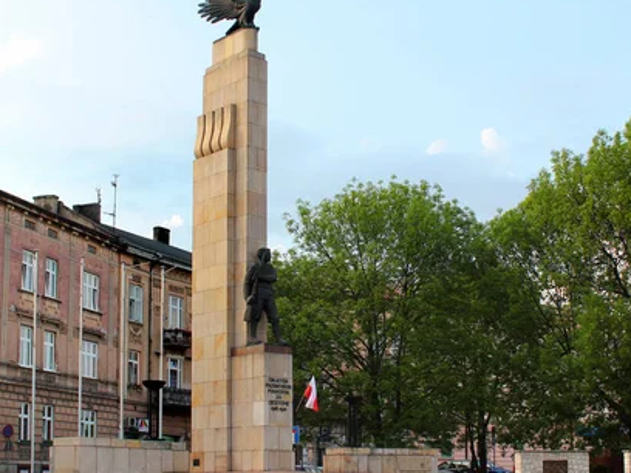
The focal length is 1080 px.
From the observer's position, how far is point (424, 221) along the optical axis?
45.9 metres

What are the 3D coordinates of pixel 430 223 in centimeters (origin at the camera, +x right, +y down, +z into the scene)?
(492, -56, 4617)

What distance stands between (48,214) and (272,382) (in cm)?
2452

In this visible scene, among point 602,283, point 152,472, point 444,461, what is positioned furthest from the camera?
point 444,461

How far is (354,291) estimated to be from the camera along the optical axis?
4624cm

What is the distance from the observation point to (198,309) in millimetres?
28343

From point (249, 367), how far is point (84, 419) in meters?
25.4

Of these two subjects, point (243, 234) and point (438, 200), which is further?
point (438, 200)

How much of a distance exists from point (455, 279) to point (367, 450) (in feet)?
67.4

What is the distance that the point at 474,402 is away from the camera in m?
44.7

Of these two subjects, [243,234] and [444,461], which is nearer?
[243,234]

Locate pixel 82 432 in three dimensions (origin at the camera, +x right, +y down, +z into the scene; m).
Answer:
(-10.47, 8.82, 49.12)

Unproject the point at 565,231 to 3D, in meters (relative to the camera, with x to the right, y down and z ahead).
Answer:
(10.16, -0.22, 43.74)

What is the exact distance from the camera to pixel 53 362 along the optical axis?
48.0 metres

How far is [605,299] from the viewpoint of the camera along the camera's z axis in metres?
41.6

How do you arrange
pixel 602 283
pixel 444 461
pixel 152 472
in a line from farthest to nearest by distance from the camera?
pixel 444 461, pixel 602 283, pixel 152 472

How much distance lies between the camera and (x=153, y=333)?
2215 inches

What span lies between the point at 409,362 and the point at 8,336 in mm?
16587

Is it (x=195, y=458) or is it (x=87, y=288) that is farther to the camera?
(x=87, y=288)

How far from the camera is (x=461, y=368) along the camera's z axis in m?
45.2

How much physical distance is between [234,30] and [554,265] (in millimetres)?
20666

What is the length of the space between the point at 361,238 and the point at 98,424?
15.3 meters

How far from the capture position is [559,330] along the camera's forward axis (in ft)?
149
